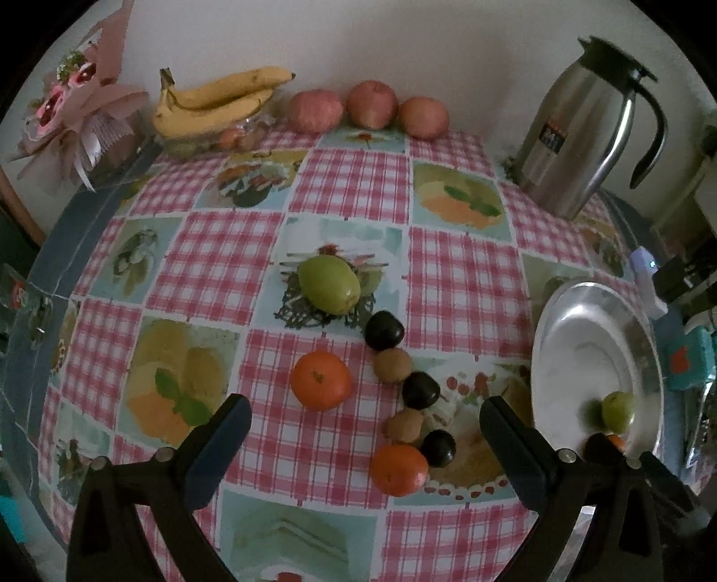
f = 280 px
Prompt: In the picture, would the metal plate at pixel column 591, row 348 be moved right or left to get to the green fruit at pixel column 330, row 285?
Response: left

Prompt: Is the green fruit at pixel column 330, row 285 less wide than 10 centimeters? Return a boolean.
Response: true

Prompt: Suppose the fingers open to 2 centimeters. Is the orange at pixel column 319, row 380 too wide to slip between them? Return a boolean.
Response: true

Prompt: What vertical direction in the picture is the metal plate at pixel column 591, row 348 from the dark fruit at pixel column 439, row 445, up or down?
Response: up

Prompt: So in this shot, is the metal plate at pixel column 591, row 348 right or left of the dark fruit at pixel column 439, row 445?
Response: right

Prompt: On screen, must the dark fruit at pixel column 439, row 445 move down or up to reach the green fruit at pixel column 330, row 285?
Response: up

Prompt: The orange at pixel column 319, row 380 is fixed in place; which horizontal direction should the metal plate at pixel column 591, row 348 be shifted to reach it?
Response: left

